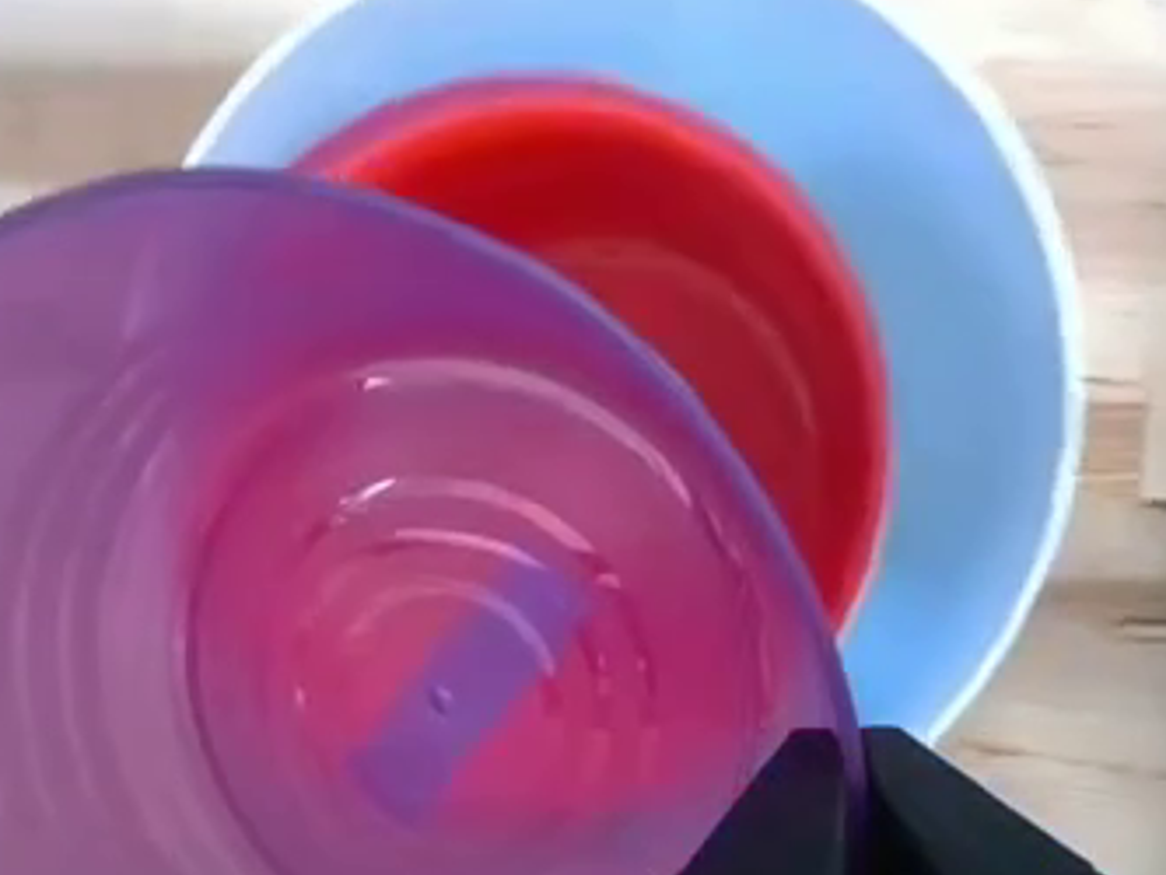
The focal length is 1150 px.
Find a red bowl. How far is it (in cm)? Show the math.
Position in the image: (579, 169)
Endpoints: (445, 89), (887, 466)
Size in the image = √((887 - 445)² + (466 - 89)²) = 581 px
Physical size ≈ 9.7 cm
Distance from the camera = focal length × physical size / size in the image = 1150 × 9.7 / 581 = 19.2 cm
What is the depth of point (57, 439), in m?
0.125
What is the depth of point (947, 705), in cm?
18.2
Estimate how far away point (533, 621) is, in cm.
13.1
